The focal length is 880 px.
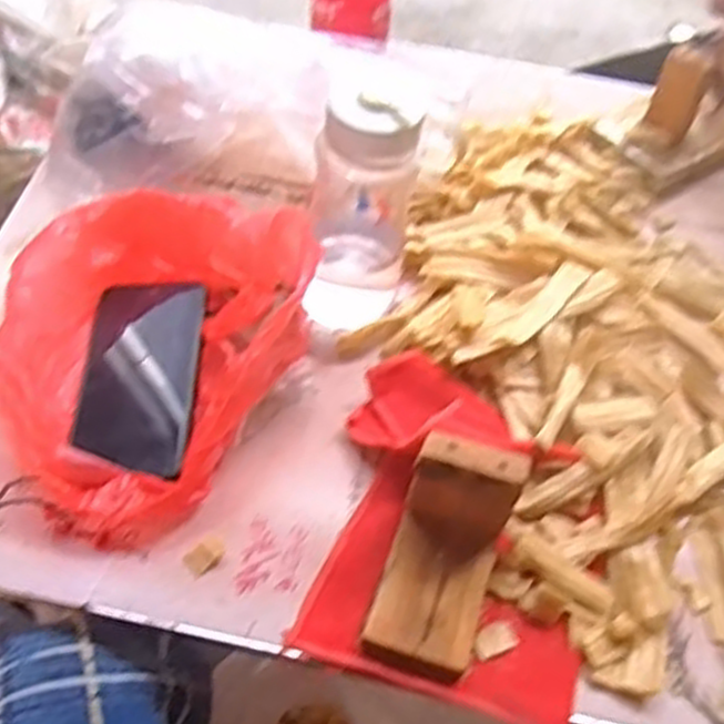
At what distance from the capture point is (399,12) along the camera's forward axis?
2.16 meters

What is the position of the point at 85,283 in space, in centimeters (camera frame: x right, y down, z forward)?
(-19.7, -5.5, 62.7)

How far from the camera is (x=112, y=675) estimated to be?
50.0 cm

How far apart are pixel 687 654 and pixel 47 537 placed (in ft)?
1.30

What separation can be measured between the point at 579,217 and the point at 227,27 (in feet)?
1.03

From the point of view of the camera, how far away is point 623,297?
64.4cm

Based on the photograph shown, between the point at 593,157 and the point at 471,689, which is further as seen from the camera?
the point at 593,157

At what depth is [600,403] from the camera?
590 mm

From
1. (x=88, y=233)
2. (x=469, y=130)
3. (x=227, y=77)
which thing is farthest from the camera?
(x=469, y=130)

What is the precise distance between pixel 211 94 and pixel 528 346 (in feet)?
1.06

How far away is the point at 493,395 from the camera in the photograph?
0.61 metres

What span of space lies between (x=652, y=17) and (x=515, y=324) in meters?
1.84

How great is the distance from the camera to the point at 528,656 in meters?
0.51

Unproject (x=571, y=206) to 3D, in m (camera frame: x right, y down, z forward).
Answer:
(0.164, -0.120, 0.699)

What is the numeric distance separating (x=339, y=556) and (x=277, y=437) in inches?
3.93

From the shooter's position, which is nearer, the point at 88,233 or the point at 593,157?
the point at 88,233

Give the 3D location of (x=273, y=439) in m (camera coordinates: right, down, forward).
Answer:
(-0.060, 0.054, 0.592)

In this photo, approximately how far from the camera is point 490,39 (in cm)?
210.0

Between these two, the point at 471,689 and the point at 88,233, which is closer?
the point at 471,689

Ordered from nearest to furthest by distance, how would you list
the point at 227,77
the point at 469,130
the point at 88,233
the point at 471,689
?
the point at 471,689 < the point at 88,233 < the point at 227,77 < the point at 469,130

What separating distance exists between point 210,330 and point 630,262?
1.070 ft

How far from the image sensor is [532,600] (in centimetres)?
51.9

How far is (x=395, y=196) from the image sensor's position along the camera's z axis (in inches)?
23.06
